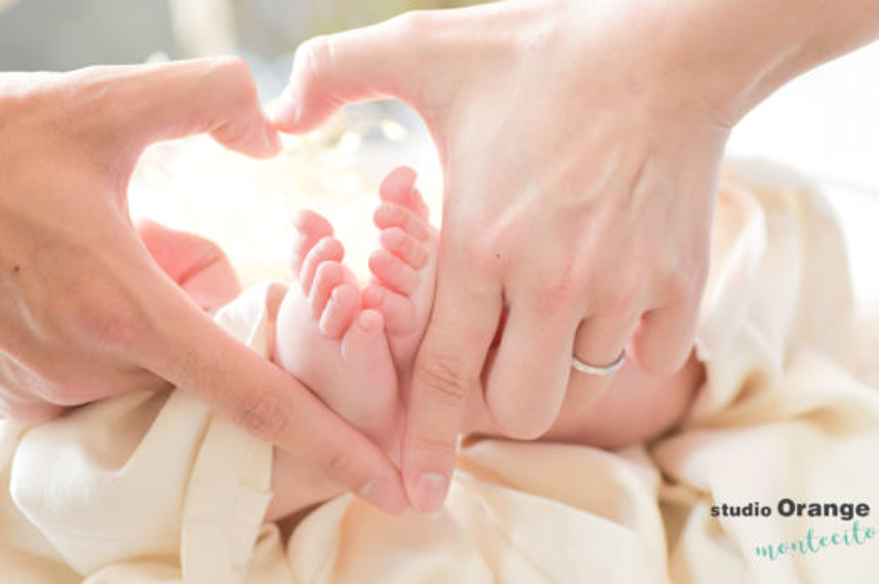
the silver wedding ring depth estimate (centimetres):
43
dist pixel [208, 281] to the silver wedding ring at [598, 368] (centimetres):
13
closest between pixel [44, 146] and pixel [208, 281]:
pixel [44, 146]
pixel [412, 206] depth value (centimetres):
42
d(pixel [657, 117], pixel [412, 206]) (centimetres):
8
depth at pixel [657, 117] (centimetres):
40
